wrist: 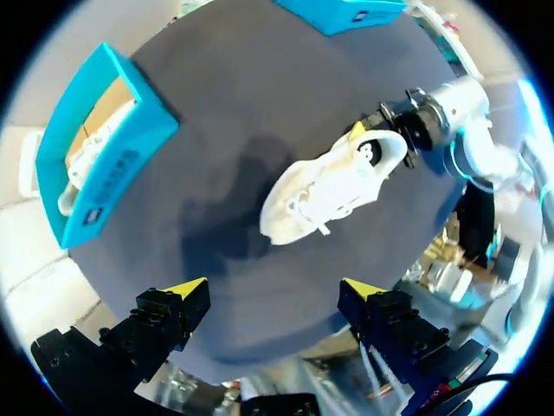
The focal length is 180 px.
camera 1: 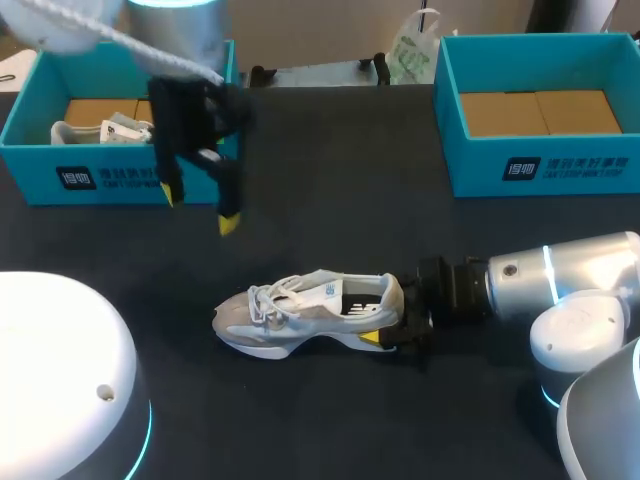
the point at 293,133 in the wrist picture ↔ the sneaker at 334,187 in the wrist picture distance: 5.7 inches
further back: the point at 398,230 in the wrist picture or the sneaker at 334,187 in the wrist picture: the point at 398,230 in the wrist picture
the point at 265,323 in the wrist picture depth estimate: 15.5 inches
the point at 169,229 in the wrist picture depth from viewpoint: 13.0 inches
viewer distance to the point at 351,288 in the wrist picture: 3.3 inches
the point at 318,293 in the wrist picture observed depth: 15.4 inches
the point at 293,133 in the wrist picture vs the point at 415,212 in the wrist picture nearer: the point at 293,133 in the wrist picture
